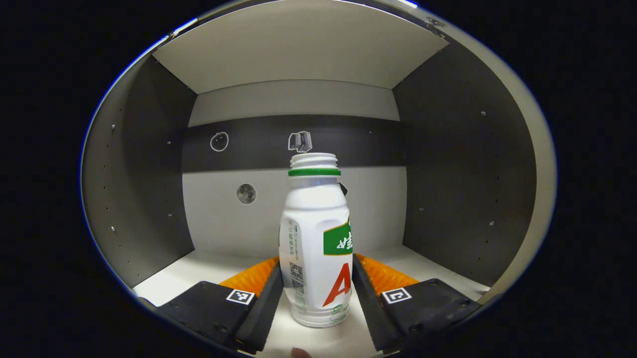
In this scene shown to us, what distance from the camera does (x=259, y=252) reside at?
0.912 ft

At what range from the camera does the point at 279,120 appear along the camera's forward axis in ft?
0.92

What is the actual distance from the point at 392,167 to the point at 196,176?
412 millimetres

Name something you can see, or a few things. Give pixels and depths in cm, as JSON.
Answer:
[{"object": "bottle", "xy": [316, 238], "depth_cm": 8.8}, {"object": "pale shelf", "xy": [209, 271], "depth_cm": 20.0}]

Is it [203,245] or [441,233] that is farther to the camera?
[203,245]

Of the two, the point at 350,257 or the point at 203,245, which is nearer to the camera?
the point at 350,257

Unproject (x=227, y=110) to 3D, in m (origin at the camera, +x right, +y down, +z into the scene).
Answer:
(-0.191, -0.171, 0.266)

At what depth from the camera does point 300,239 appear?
0.294 feet

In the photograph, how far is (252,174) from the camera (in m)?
0.28

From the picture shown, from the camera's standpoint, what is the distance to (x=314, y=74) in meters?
0.27

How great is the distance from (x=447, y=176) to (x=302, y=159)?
239 millimetres

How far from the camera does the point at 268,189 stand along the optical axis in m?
0.28

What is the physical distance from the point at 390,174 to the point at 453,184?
0.461 feet

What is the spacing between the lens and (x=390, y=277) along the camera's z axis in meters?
0.08

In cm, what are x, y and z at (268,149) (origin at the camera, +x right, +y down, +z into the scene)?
(-9.0, -6.6, 27.8)

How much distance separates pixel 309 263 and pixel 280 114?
292 mm

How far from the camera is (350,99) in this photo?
30.0 cm

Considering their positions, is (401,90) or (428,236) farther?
(401,90)
